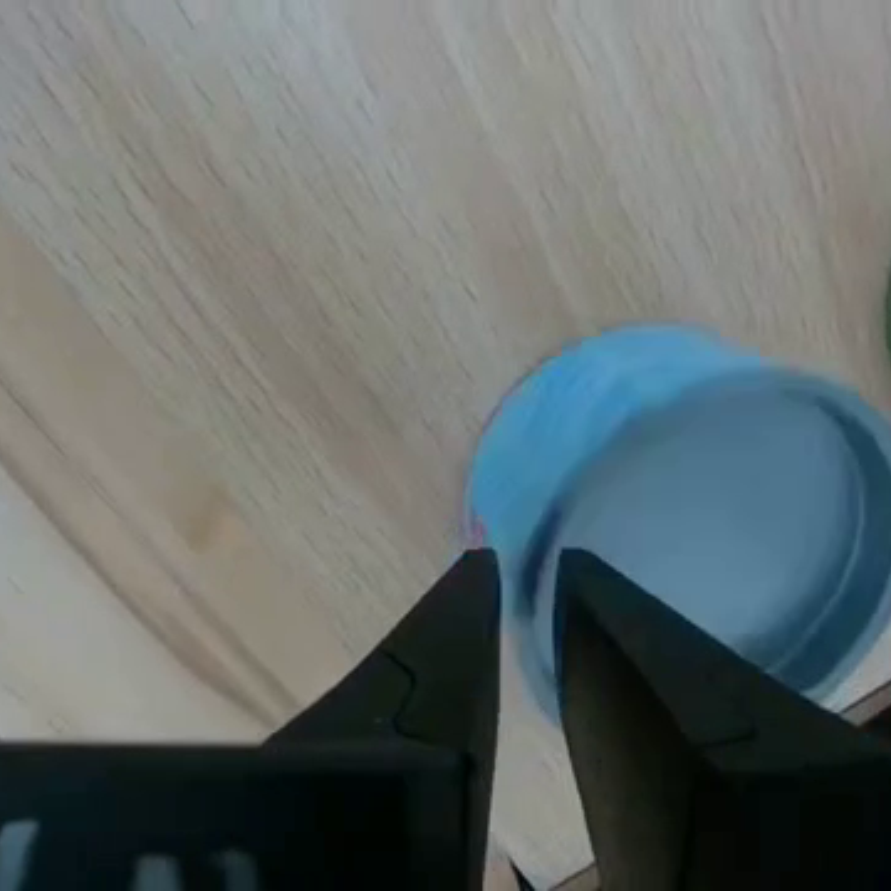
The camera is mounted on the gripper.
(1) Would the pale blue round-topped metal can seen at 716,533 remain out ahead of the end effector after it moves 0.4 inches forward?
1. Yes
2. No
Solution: 1. Yes
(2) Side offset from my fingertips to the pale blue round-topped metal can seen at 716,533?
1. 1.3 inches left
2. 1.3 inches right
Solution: 2. 1.3 inches right
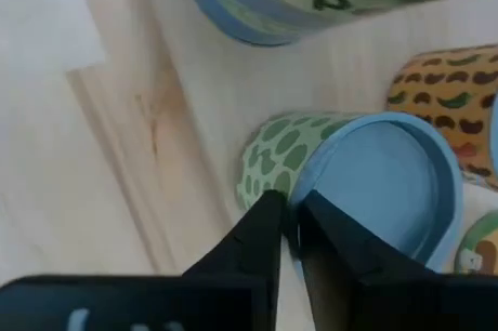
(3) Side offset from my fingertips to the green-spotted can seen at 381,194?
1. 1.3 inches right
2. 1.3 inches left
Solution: 1. 1.3 inches right
